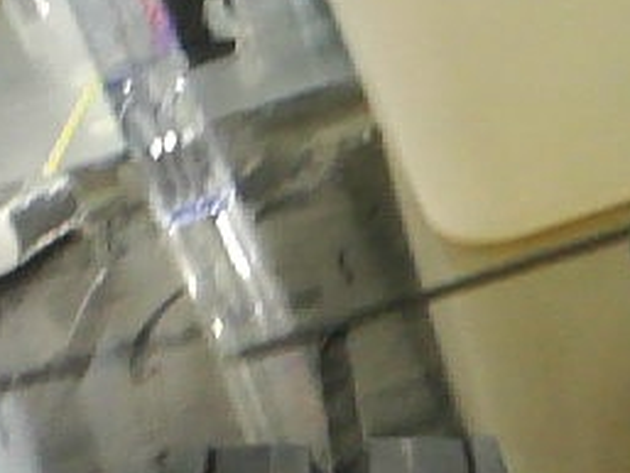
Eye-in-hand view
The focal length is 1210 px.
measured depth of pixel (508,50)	59 cm
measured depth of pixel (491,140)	61 cm
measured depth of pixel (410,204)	74 cm
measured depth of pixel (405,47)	60 cm
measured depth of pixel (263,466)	11 cm
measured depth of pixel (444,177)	63 cm
